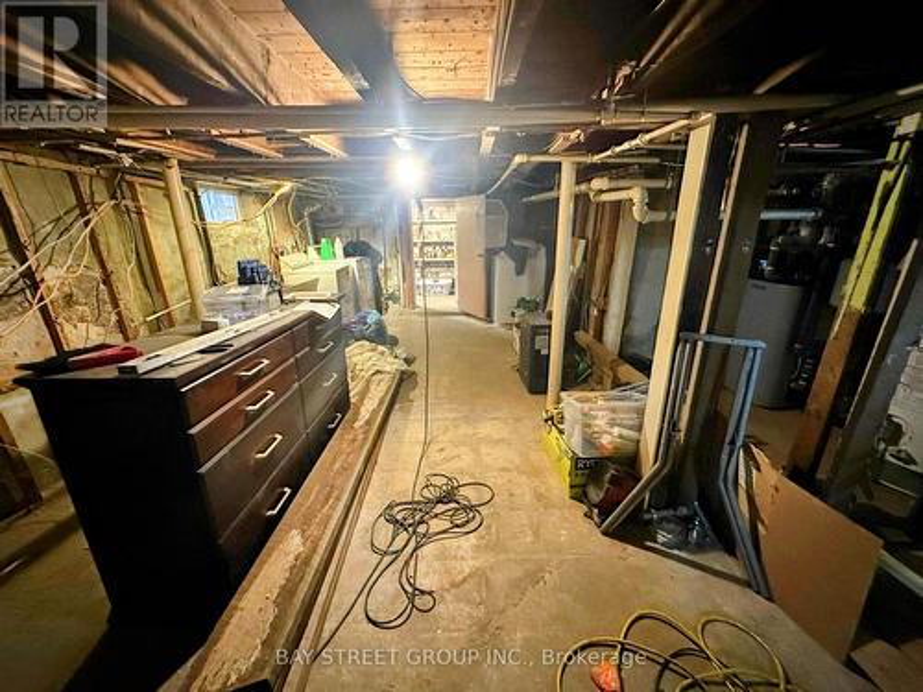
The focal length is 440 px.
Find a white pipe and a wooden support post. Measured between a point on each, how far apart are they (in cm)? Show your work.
White pipe: at (562, 281), depth: about 346.4 cm
Wooden support post: at (676, 272), depth: about 227.3 cm
Difference in the image plane: about 34.4 cm
Depth difference = 346.4 - 227.3 = 119.1 cm
Total distance = sqrt(difference in the image plane^2 + depth difference^2) = sqrt(34.4^2 + 119.1^2) = 124.0 cm
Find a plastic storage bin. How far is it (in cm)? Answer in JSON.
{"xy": [604, 421], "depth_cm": 267.9}
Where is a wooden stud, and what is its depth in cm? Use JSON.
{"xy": [728, 266], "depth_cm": 212.5}
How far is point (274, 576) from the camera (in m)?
1.927
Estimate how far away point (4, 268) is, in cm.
255.1
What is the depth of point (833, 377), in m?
1.972
